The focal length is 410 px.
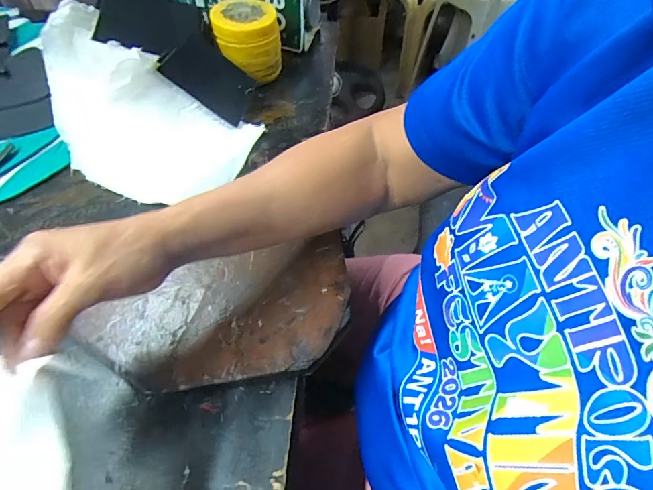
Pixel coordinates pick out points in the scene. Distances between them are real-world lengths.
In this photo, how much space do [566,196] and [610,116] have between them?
0.040m

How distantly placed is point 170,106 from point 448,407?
0.472m

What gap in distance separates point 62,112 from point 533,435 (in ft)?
1.891

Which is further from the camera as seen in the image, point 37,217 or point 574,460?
point 37,217

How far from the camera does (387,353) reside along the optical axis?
0.375 m

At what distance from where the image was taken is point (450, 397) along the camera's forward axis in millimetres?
263

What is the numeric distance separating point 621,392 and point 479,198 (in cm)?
12.0

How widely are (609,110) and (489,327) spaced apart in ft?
0.413

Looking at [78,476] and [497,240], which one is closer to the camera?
[497,240]

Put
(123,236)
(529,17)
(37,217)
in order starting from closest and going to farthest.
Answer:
(529,17) < (123,236) < (37,217)

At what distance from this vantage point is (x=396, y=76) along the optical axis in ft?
5.671

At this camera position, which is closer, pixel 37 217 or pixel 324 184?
pixel 324 184

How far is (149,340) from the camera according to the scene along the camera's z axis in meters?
0.353

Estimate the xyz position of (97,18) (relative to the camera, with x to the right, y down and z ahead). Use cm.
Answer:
(-28.4, -28.0, 48.9)

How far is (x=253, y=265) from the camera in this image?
0.393 meters

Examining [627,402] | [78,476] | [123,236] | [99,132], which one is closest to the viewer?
[627,402]

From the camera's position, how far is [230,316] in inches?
14.45

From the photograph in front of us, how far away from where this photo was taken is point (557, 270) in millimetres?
210

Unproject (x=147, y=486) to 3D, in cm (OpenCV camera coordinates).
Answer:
(-13.4, 18.1, 30.4)

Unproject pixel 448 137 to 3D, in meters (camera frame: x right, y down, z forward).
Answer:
(0.085, -0.076, 0.288)

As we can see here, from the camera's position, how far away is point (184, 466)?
0.313 metres

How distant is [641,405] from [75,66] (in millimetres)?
591

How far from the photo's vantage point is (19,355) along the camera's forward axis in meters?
0.239
